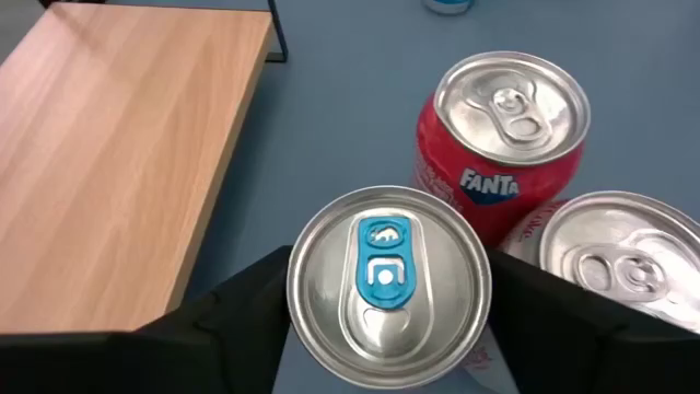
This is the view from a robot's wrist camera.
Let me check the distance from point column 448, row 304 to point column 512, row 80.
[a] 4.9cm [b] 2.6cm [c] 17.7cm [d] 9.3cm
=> [d]
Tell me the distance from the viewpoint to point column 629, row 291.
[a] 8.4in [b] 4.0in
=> [b]
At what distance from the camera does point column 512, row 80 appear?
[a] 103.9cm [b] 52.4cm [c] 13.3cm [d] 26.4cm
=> [c]
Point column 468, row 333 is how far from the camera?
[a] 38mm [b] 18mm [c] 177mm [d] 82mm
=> [d]
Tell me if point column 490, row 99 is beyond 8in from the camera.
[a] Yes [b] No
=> [b]
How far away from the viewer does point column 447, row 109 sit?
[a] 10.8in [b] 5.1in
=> [b]
